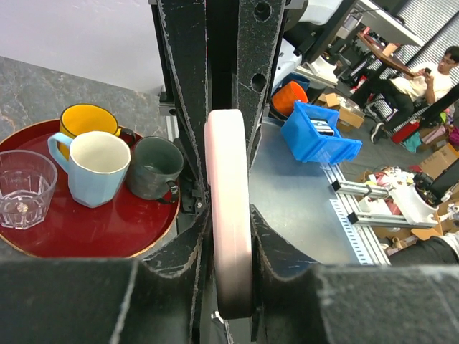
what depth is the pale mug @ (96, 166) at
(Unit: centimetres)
39.8 cm or so.
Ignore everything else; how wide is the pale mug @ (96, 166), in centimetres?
It measures about 9.2 cm.
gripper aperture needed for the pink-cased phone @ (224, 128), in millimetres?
About 12 mm, judging by the image.
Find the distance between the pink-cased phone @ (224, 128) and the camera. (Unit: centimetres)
Its depth is about 9.4 cm.
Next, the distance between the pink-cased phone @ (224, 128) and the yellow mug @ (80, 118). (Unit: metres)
approx 0.468 m
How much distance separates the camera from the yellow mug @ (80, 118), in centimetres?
Looks like 47.6 cm.
